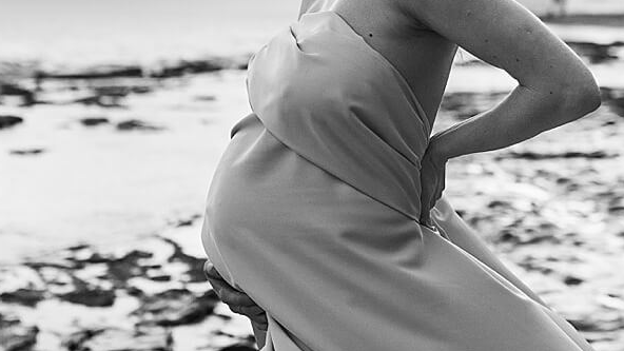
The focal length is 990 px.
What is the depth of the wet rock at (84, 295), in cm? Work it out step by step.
Edge pixels: (61, 295), (115, 298)
True size ≈ 31.0 cm
Size in pixels = √((115 - 61)² + (298 - 295)²) = 54 px
Depth = focal length × true size / size in pixels = 990 × 31.0 / 54 = 568.3 cm
